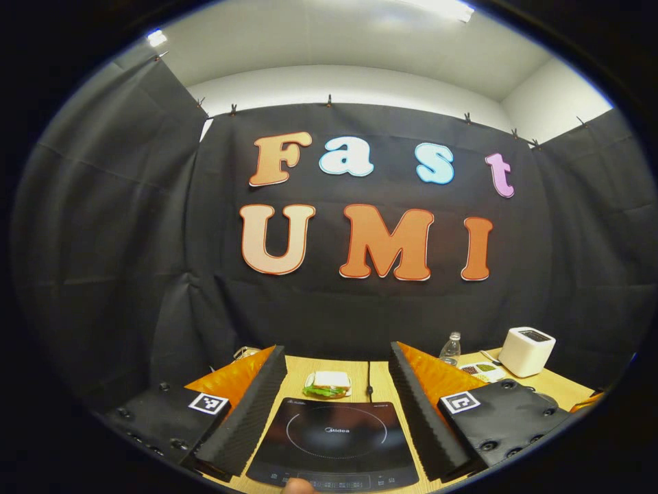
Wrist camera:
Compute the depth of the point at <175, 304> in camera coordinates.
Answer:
about 69.3 cm
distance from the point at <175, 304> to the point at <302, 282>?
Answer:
about 54.4 cm
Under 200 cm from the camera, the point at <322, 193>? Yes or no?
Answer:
yes
